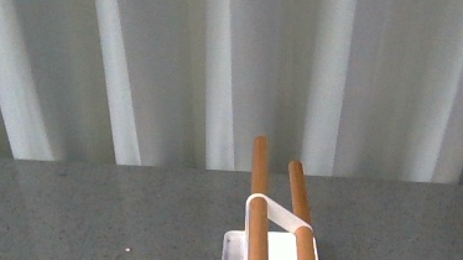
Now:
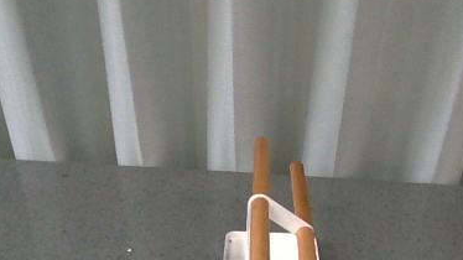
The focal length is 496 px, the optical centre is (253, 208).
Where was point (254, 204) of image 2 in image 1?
[252, 204]
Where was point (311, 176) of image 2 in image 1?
[310, 175]
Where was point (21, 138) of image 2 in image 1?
[19, 137]
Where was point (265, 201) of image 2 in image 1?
[264, 200]
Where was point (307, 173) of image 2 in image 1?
[306, 173]
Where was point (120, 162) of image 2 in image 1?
[119, 161]
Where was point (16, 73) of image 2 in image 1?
[14, 72]
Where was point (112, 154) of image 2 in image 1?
[110, 153]
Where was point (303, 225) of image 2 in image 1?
[302, 225]
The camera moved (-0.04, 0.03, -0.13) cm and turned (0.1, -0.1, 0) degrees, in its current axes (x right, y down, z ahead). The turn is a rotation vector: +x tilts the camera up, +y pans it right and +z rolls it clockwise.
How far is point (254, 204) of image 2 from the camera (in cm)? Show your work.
In image 1: (252, 204)
Lens distortion: small
Corrected for the turn = (252, 204) rotated by (-0.1, 0.1, 0) degrees = (253, 205)
Disparity in x = 253 − 254 = -1 px, too small to triangulate
Depth ≈ 41.0 cm
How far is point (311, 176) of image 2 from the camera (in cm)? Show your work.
In image 1: (310, 175)
Lens distortion: small
Corrected for the turn = (310, 175) rotated by (-0.1, 0.1, 0) degrees = (311, 176)
Disparity in x = 311 − 311 = 0 px, too small to triangulate
Depth ≈ 77.1 cm
